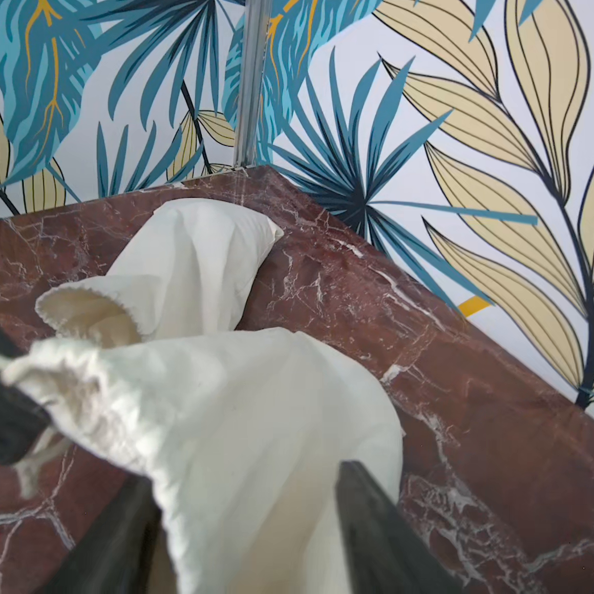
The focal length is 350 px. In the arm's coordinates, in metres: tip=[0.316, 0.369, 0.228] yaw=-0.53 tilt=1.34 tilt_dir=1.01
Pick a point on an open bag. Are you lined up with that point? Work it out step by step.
Open bag: pixel (206, 257)
Going straight down, the gripper lands: below the image
Offset right in the image ≈ -0.031 m
Offset up in the image ≈ 0.252 m
Image right, in the arm's axes = (cos(yaw), sin(yaw)) = (cos(-0.53), sin(-0.53)) = (0.863, -0.506)
Image up, in the arm's axes = (-sin(yaw), cos(yaw)) = (0.506, 0.863)
Move = offset right × image right + offset up × image up = -0.031 × (0.863, -0.506) + 0.252 × (0.506, 0.863) = (0.101, 0.233) m
New position = tip + move = (0.316, 0.369) + (0.101, 0.233) = (0.417, 0.602) m
Length of the move = √(0.101² + 0.233²) = 0.254 m
Lined up (within 0.02 m)? 0.254 ≥ 0.02, so no
